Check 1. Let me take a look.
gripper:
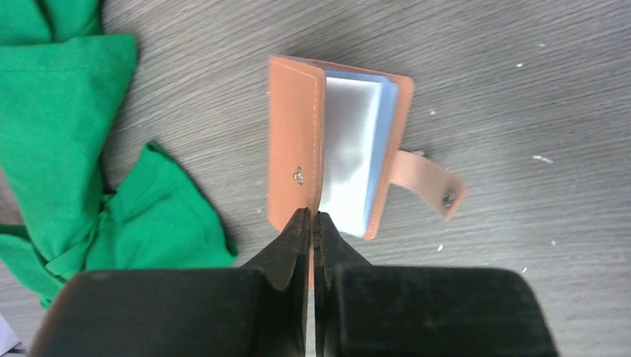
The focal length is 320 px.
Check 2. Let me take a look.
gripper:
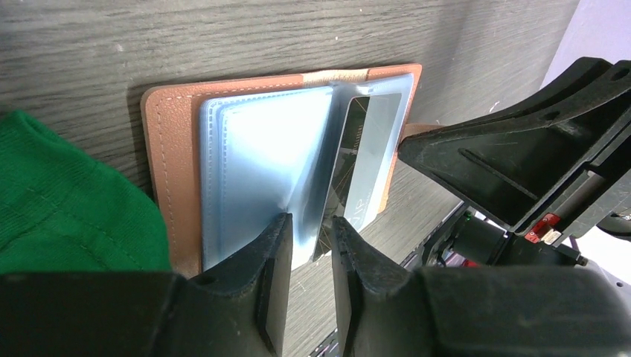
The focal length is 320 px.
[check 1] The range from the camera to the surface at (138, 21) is twenty-one centimetres.
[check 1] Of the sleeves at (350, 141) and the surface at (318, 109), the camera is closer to the surface at (318, 109).
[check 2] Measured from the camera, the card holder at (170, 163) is ten centimetres away.
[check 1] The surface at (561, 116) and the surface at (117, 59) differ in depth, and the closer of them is the surface at (561, 116).
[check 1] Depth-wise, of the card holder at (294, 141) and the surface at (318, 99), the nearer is the surface at (318, 99).
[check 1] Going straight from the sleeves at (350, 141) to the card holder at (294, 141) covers four centimetres.
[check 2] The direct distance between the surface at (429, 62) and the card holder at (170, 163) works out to seventeen centimetres.
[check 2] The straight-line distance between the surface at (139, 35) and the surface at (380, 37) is eleven centimetres.
